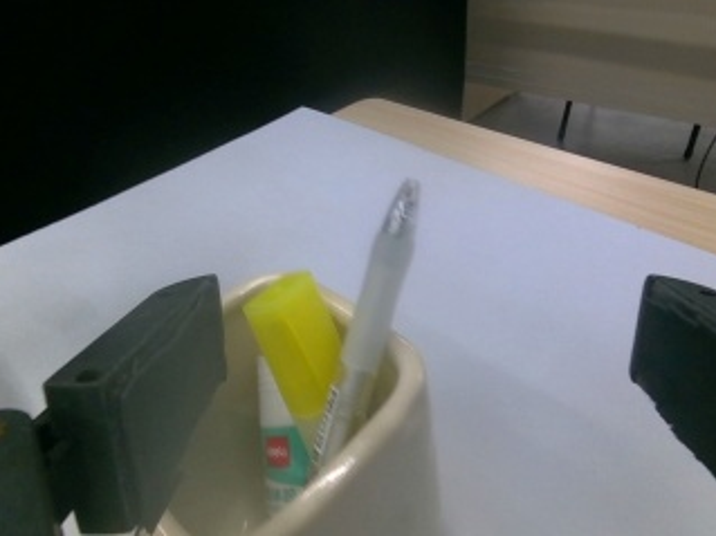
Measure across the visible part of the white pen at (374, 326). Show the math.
Physical span: about 1.2 cm
Opposite edges: (352, 320), (389, 331)
Span in pixels = sqrt((389 - 352)^2 + (331 - 320)^2) = 39 px
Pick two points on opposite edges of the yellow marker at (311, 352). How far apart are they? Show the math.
Physical span: about 2.3 cm
Opposite edges: (272, 370), (340, 340)
Span in pixels = sqrt((340 - 272)^2 + (370 - 340)^2) = 74 px
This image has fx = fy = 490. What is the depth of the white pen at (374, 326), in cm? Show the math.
Depth = focal length * physical span / span in pixels = 490 * 1.2 / 39 = 15.1 cm
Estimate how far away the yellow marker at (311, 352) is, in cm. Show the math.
Depth = focal length * physical span / span in pixels = 490 * 2.3 / 74 = 15.2 cm
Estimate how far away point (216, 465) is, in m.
0.189
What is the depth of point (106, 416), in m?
0.060
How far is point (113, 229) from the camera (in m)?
0.420
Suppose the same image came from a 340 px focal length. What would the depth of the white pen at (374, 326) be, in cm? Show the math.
Depth = focal length * physical span / span in pixels = 340 * 1.2 / 39 = 10.5 cm
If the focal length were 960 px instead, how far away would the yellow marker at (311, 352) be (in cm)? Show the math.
Depth = focal length * physical span / span in pixels = 960 * 2.3 / 74 = 29.8 cm
